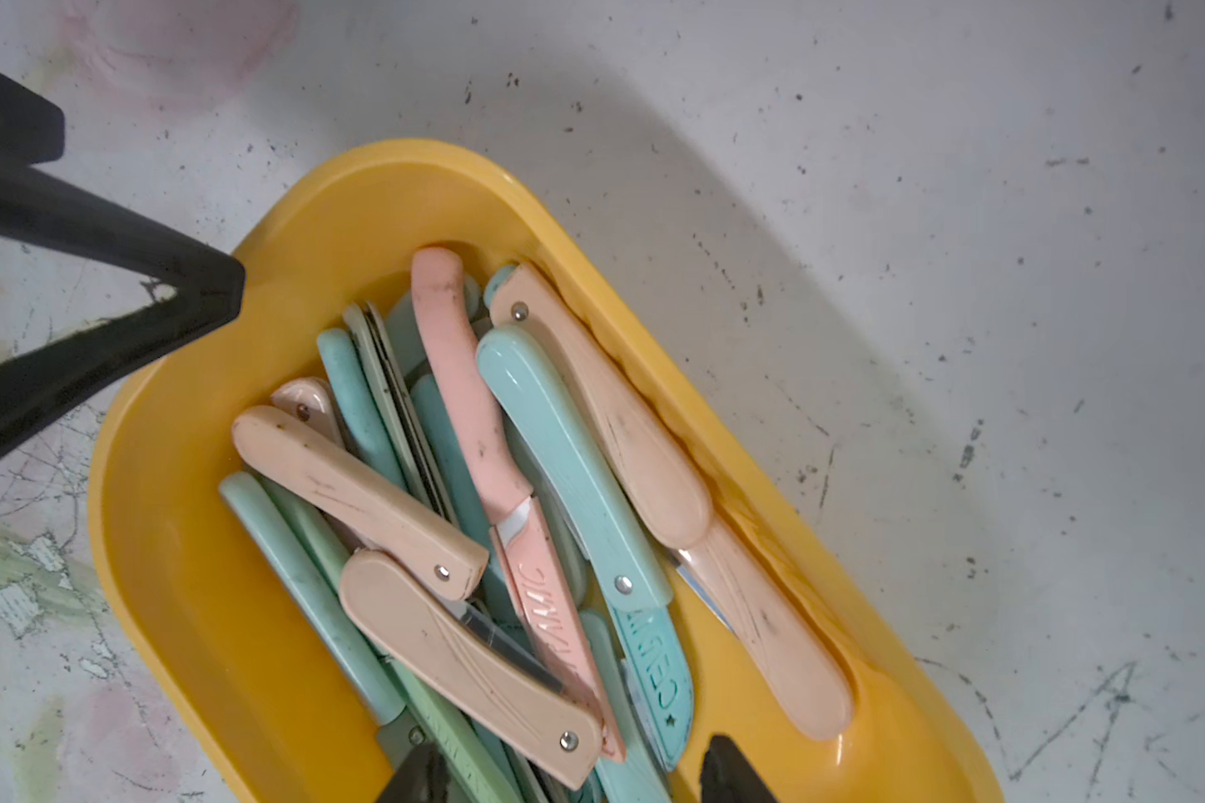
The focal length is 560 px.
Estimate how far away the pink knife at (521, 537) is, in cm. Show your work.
Real span ≈ 14.8 cm
Edge pixels: (423, 250), (579, 704)
Span in pixels = √((579 - 423)² + (704 - 250)²) = 480 px
Depth = focal length · real span / span in pixels = 560 · 14.8 / 480 = 17.3 cm
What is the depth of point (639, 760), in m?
0.19
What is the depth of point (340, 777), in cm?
17.8
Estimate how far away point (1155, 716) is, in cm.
17.4
